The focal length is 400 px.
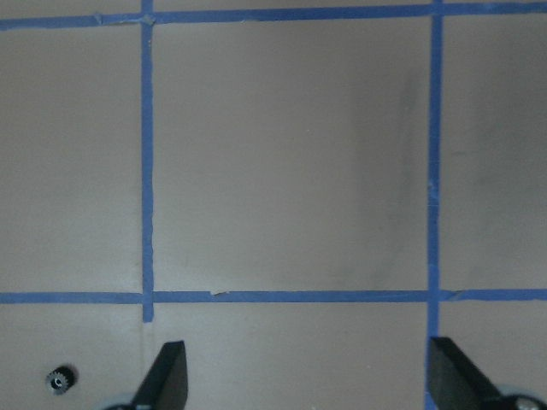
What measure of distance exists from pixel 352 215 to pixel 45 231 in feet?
0.88

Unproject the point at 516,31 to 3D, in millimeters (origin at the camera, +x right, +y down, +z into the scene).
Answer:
(200, -144, 327)

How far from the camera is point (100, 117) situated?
13.45 inches

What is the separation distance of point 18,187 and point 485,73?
0.41m

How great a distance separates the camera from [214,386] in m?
0.35

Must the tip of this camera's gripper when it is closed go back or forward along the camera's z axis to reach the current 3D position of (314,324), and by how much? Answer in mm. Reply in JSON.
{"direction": "forward", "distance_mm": 184}

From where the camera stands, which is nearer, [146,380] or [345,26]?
[146,380]

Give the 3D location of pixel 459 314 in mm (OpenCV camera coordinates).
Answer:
(157, 94, 340)

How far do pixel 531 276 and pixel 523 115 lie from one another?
136mm

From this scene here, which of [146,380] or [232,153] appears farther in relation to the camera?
[232,153]

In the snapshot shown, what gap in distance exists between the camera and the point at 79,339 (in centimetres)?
35.2

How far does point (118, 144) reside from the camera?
34.2 cm

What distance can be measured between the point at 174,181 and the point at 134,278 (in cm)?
9.2

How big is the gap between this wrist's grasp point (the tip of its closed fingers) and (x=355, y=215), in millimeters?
193

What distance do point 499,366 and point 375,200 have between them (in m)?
0.18

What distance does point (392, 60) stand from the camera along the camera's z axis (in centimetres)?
33.1

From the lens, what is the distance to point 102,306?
0.35 meters

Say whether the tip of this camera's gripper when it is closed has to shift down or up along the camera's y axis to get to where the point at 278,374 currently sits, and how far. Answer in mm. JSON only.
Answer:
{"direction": "down", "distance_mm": 91}

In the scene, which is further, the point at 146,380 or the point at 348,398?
the point at 348,398

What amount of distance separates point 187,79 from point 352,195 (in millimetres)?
171

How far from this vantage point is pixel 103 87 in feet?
1.12

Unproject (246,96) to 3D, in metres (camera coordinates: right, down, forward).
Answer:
(-0.024, -0.092, 0.337)

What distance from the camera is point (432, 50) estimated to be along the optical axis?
330 mm

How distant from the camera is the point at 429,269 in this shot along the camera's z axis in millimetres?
339

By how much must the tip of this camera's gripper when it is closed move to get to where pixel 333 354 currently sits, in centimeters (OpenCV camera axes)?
(3.9, 7.2, 18.5)
